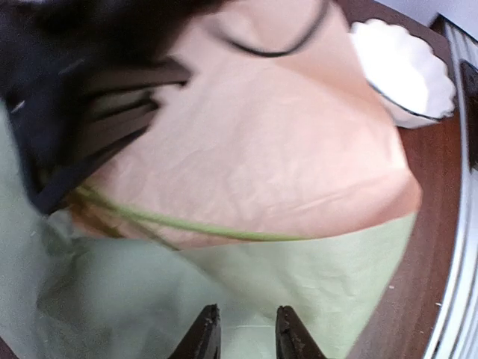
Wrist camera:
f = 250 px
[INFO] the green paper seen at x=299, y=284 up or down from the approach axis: down
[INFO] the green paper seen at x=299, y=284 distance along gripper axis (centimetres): 7
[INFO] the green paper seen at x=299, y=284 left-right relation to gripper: right
